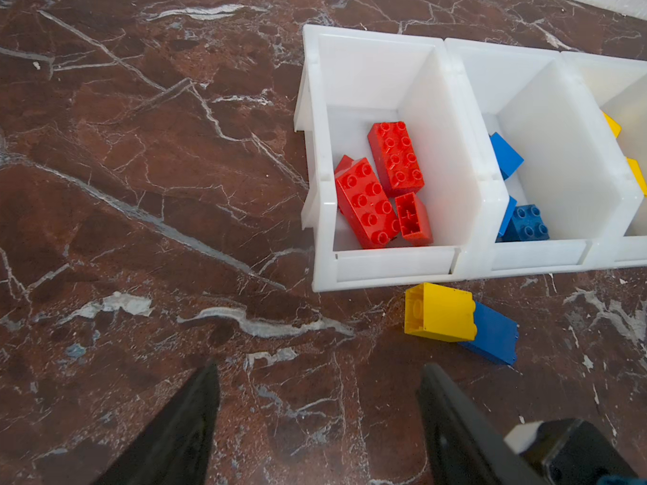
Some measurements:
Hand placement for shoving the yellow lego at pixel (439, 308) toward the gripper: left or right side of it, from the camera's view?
right
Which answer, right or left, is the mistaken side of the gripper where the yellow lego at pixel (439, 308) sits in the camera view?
left
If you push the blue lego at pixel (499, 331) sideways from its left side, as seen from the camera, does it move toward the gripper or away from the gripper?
away from the gripper
